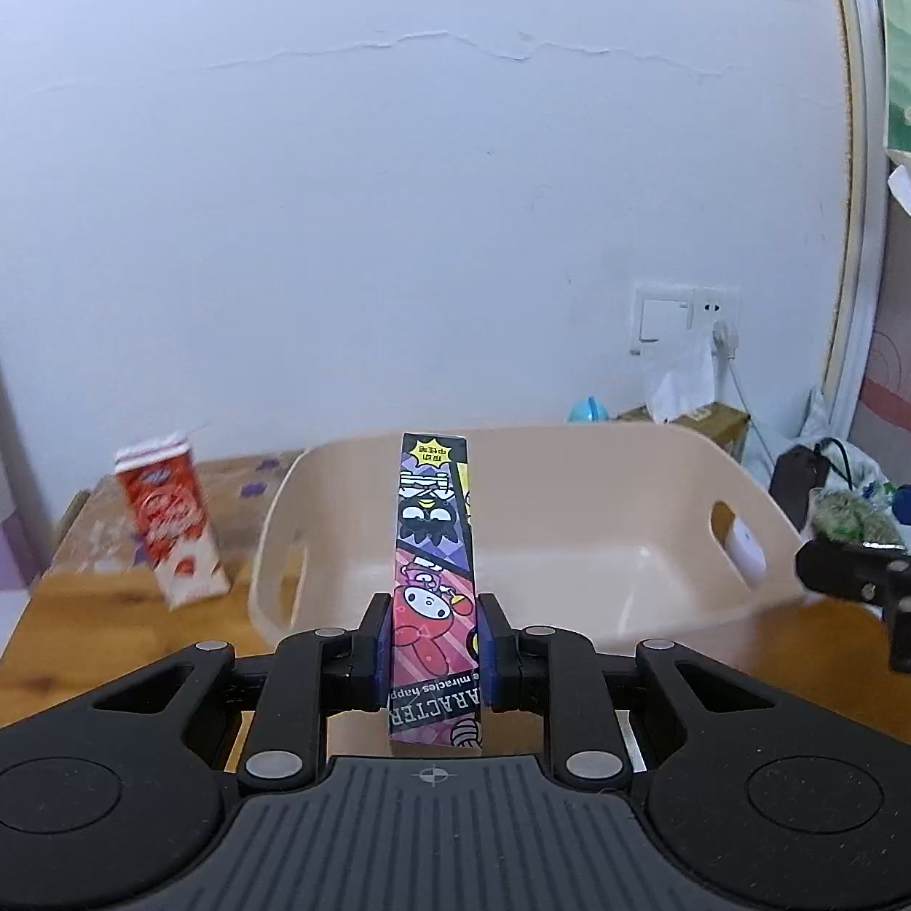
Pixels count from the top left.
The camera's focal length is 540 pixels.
Q1. Using depth, how far is the long cartoon-printed box @ (434, 701) from the beige plastic bin @ (591, 521)?
A) 14 cm
B) 22 cm
C) 33 cm
A1. C)

Q2. teleop here, will the long cartoon-printed box @ (434, 701) fit between the pads at 4.1 cm open?
A) Yes
B) No
A2. A)

